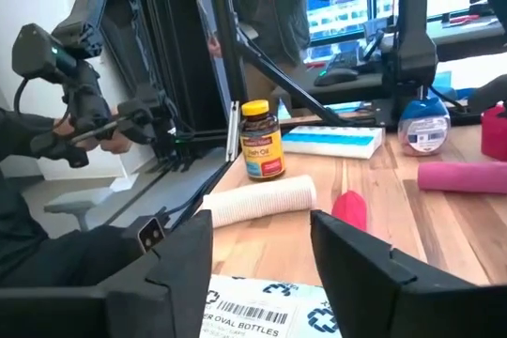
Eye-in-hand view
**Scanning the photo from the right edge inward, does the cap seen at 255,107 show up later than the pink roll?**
Yes

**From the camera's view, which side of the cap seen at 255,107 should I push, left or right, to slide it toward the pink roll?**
Left

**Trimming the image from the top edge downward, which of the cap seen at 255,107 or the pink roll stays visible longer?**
The pink roll

